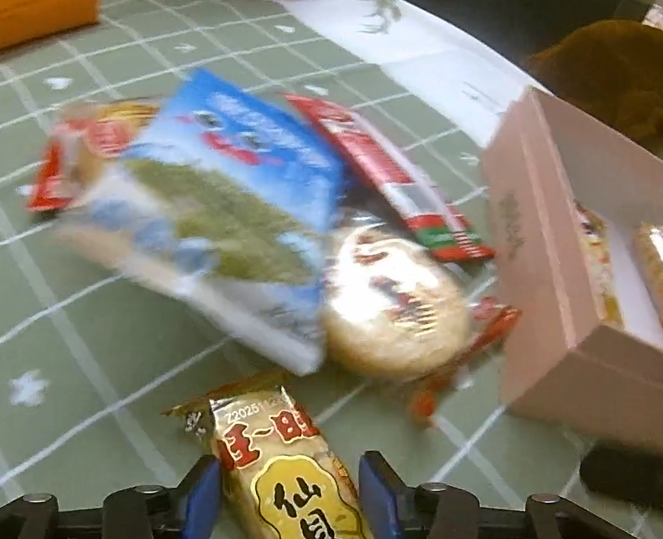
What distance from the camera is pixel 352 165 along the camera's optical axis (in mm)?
263

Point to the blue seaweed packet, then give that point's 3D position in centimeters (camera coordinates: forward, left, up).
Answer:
[217, 214], at (16.0, 3.6, 1.8)

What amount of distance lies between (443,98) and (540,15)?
5.764 ft

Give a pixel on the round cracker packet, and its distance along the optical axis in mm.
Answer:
(391, 303), 206 mm

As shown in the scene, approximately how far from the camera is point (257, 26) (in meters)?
0.39

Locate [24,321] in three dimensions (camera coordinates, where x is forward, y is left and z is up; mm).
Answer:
(176, 121, -17)

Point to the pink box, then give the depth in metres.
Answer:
(544,371), 0.190 metres

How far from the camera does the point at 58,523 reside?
0.08m

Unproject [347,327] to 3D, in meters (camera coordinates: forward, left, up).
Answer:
(0.189, -0.006, -0.021)

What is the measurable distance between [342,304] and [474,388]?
7.3cm

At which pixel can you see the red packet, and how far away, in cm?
(393, 180), 26.2 cm

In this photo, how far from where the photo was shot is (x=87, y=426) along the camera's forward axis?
0.16 m

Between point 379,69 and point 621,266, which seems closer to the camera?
point 621,266

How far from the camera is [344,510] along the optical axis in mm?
131

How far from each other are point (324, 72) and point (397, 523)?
0.33 m

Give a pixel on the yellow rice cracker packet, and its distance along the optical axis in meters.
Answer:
[298, 500], 0.131 meters

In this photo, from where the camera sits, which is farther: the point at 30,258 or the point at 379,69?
the point at 379,69

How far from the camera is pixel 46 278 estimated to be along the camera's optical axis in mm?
191

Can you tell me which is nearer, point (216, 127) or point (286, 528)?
point (286, 528)

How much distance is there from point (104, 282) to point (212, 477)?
0.376 feet

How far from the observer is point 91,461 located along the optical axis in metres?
0.15

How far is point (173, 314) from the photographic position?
0.20 metres
